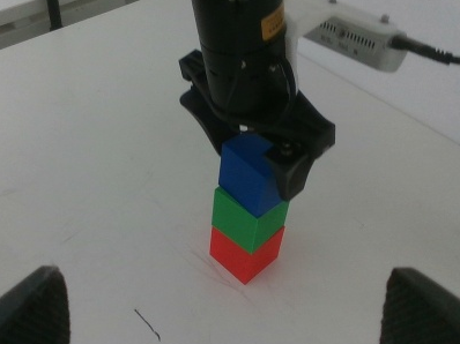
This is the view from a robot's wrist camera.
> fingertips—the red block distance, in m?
About 0.385m.
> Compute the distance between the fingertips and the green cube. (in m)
About 0.343m.
